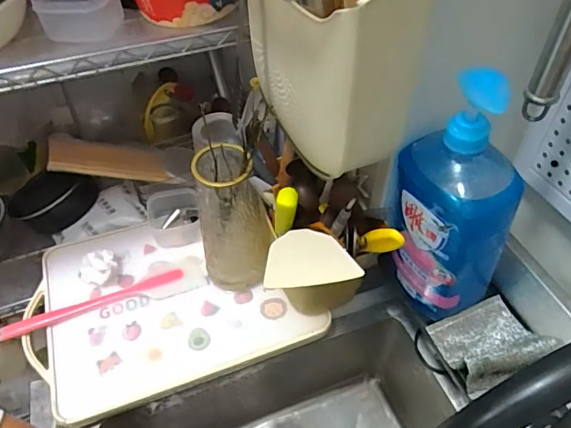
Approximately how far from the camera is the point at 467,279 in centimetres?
47.4

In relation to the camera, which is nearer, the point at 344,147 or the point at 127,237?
the point at 344,147

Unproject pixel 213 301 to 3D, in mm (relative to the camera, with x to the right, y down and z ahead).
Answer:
(-99, 121, 637)

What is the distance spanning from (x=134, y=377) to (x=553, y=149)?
1.825 feet

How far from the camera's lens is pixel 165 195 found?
28.90 inches

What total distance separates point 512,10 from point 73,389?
2.054 ft

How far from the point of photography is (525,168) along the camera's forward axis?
54.9cm

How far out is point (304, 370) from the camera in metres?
0.71

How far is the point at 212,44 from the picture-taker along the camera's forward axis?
0.51m

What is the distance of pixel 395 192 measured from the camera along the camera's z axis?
18.96 inches

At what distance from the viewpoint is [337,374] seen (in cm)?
75.6

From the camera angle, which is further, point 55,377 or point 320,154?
point 55,377

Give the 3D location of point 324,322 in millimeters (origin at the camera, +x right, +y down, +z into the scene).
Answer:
(51, 144, 611)

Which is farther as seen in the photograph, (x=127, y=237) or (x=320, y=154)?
(x=127, y=237)

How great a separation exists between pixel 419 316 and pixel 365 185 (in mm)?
171

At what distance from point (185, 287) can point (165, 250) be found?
78mm

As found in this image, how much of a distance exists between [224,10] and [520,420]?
0.50 m

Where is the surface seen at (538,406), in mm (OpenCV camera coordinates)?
(125, 95, 226)

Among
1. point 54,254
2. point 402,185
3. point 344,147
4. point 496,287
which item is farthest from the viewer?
point 54,254

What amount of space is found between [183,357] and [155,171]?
293mm

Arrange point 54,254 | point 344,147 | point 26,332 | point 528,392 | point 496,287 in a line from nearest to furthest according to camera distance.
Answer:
point 528,392, point 344,147, point 496,287, point 26,332, point 54,254

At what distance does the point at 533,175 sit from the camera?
539mm

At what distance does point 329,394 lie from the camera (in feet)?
2.55
